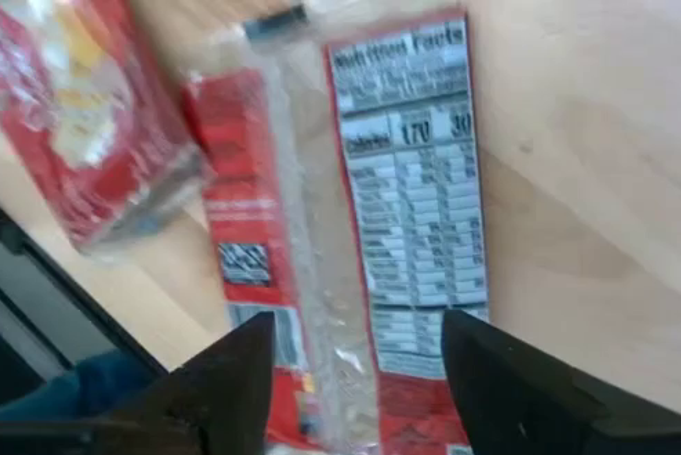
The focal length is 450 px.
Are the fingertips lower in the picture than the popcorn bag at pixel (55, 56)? yes
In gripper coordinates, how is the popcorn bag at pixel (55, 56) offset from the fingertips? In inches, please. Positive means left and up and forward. 4.5, 2.6, 4.0
